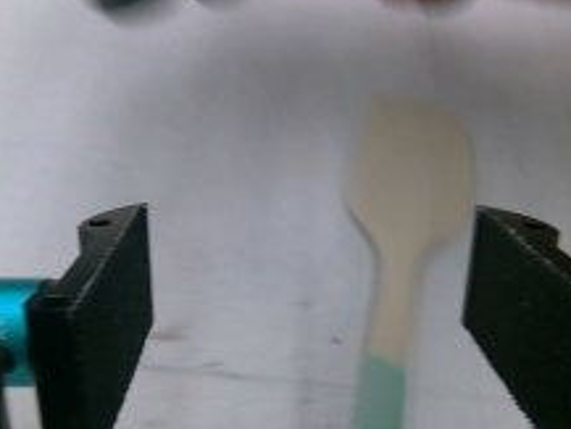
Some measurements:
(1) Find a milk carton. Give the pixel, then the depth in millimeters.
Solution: No milk carton in view, so I can't say.
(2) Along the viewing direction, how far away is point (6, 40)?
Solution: 265 mm, roughly.
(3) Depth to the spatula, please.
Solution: 194 mm from the camera.
